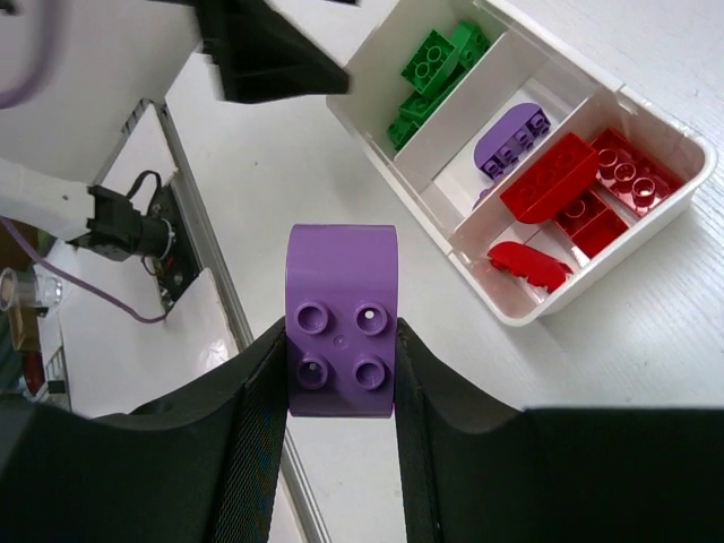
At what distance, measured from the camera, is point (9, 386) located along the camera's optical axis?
3.092 m

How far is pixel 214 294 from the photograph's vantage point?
60.8cm

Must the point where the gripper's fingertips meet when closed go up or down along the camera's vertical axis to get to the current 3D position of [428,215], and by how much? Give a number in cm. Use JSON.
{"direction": "up", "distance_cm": 6.2}

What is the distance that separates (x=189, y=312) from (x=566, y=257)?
513 mm

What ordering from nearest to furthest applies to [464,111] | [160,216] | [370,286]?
[370,286], [464,111], [160,216]

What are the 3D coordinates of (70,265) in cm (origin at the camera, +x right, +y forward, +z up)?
(-63.6, 95.7, 2.8)

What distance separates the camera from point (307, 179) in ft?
1.755

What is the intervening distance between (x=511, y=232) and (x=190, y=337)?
1.551 ft

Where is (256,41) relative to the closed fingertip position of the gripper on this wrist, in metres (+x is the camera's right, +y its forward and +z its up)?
(-0.057, 0.112, 0.157)

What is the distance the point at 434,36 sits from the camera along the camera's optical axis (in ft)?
1.273

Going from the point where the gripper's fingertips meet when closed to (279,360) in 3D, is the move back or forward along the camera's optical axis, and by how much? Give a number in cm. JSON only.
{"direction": "back", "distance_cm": 3.0}

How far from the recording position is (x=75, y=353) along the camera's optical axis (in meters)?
0.882

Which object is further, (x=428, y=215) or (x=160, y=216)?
(x=160, y=216)

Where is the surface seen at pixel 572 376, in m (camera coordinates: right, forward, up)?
(0.157, 0.329, -0.073)

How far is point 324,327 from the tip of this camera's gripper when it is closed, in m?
0.030

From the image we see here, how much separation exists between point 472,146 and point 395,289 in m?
0.318

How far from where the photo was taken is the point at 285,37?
0.260m

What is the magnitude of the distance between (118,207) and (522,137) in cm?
52.6

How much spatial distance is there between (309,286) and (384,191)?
356 millimetres

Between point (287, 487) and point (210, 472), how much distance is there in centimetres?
47.1

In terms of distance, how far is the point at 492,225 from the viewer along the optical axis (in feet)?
1.149

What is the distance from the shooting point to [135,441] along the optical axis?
0.045 meters

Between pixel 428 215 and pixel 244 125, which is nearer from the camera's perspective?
pixel 428 215

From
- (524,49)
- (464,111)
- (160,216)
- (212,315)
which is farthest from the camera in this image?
(160,216)

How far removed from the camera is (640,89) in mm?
327

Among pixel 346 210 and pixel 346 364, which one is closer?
pixel 346 364

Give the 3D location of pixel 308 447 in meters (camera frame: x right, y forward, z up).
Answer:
(-0.059, 0.478, -0.183)
